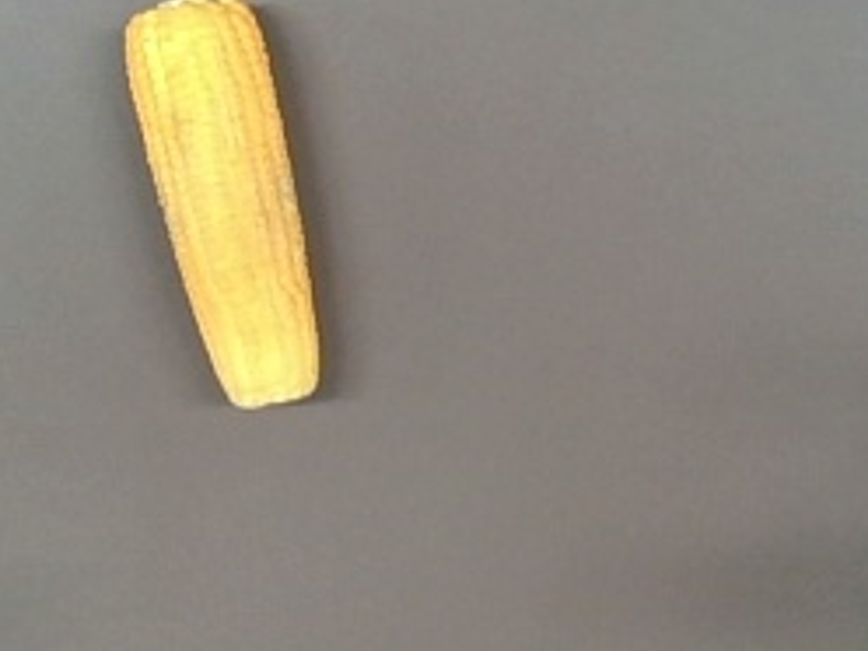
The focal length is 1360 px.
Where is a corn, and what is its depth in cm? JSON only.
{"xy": [204, 89], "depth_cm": 48.5}
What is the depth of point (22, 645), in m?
0.585
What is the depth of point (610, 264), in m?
0.540
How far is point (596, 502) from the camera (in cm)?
56.4
